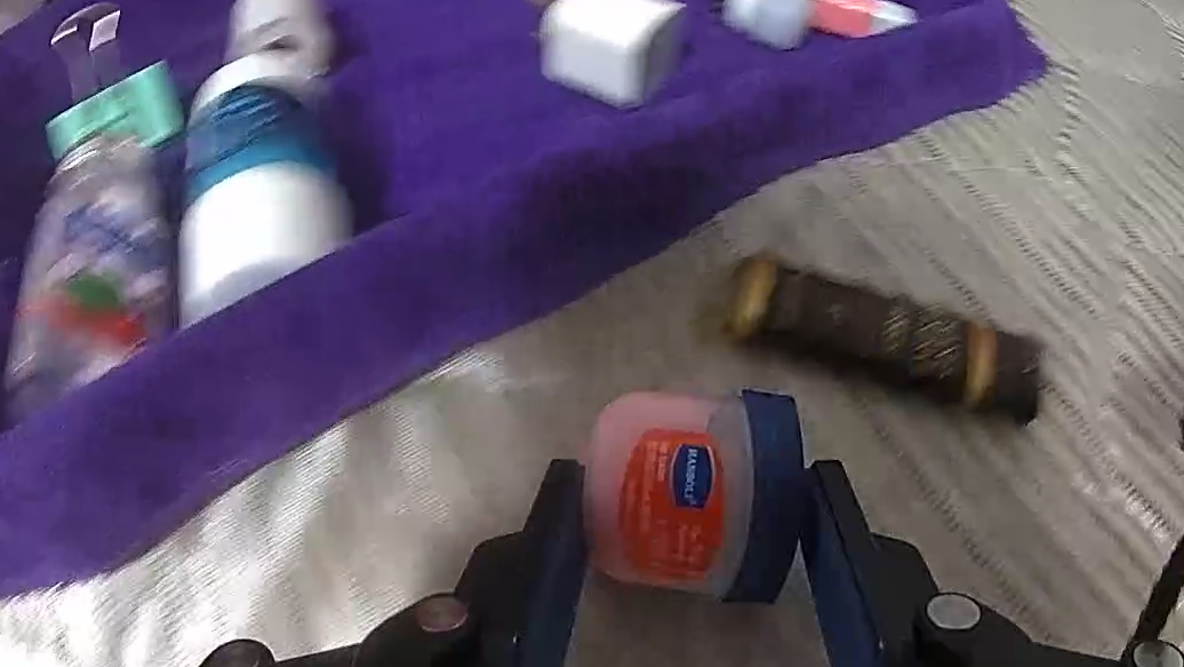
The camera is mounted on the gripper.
1. Tell me how wide the small Vaseline jar @ <695, 485> is. No need to be exact. Use a full sentence.
From the image, the width of the small Vaseline jar @ <695, 485> is estimated at 4 centimeters.
2. I'm wondering how far the small Vaseline jar @ <695, 485> is from the purple towel @ <498, 191>. No need to be exact. Use a full sentence.
The distance of the purple towel @ <498, 191> from the small Vaseline jar @ <695, 485> is about 7 centimeters.
3. Which lies at a shorter distance from the camera: the purple towel @ <498, 191> or the small Vaseline jar @ <695, 485>? Use a full sentence.
Comparing how far the purple towel @ <498, 191> and the small Vaseline jar @ <695, 485> are from the camera, the nearer is the small Vaseline jar.
